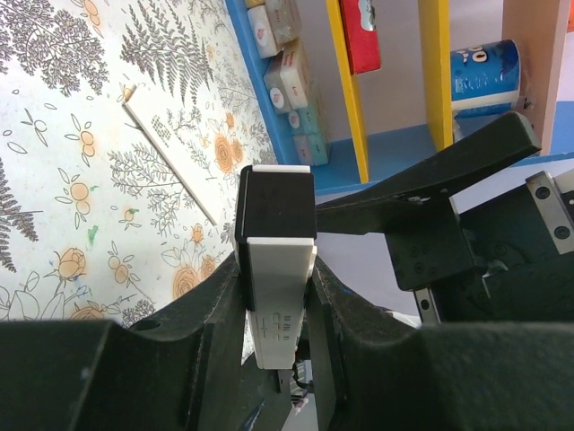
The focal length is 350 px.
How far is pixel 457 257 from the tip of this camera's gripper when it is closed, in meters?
0.102

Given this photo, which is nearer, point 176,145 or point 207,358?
point 207,358

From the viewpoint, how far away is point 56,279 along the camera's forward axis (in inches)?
7.54

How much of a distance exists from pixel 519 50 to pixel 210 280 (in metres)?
0.625

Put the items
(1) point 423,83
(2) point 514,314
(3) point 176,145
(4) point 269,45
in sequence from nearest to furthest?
(2) point 514,314 → (3) point 176,145 → (4) point 269,45 → (1) point 423,83

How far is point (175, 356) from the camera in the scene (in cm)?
4.7

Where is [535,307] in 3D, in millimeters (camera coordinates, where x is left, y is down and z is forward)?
(-114, 39, 155)

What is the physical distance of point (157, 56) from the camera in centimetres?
30.8

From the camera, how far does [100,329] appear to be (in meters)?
0.035

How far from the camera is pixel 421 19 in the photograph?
1.889 feet

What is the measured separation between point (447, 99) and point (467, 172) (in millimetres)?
396

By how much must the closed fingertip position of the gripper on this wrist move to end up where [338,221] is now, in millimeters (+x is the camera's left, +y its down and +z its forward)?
(-33, -17, 43)

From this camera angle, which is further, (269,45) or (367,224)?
(269,45)

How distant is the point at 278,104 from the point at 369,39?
0.163 metres

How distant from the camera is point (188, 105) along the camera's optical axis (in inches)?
13.69

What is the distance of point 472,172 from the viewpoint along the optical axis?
165mm

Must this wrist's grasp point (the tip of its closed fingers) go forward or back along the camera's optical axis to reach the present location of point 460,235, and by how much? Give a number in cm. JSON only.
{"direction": "forward", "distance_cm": 3.6}

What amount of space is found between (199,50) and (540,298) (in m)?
0.377

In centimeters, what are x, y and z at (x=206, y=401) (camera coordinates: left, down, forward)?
(1.4, 3.6, 6.8)

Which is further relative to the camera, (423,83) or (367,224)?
(423,83)

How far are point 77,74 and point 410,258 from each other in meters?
0.237

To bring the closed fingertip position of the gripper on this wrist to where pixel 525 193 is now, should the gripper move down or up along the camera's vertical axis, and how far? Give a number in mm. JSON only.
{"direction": "up", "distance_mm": 30}

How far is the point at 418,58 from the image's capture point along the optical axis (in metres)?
0.706

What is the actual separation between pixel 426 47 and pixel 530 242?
0.504 meters

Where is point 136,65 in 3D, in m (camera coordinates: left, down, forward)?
(0.115, -0.123, 0.280)

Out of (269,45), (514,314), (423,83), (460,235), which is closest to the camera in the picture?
(514,314)

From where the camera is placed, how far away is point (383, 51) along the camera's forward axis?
72.3 centimetres
